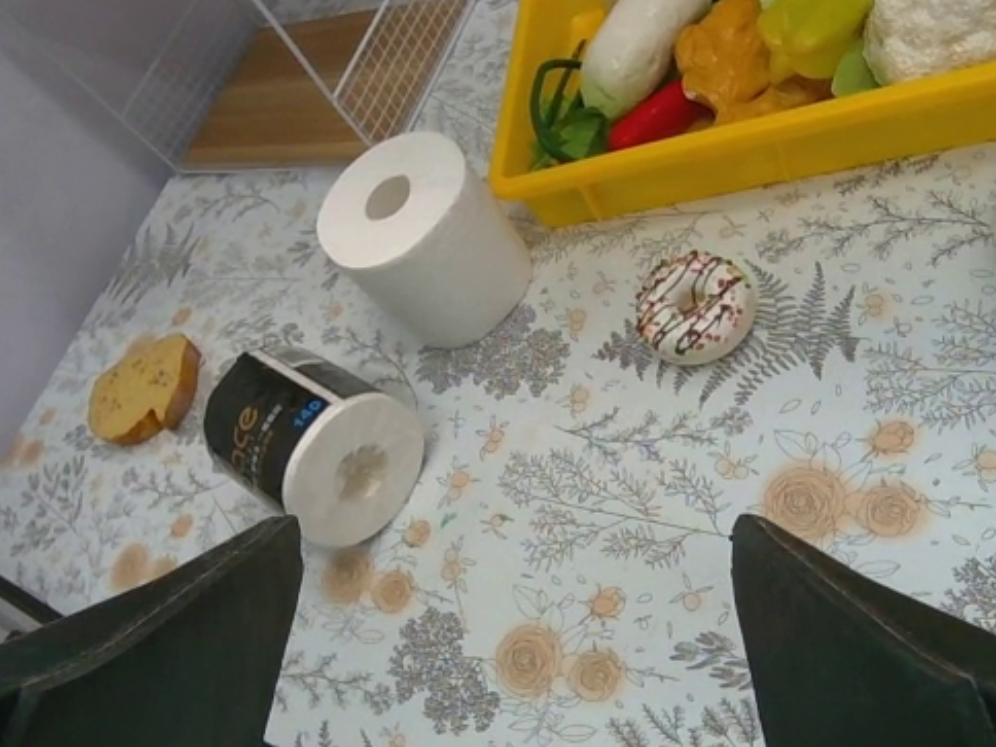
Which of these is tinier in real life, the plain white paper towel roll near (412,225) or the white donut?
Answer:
white donut
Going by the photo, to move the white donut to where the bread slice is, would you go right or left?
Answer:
left
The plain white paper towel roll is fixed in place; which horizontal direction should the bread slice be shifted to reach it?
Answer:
right
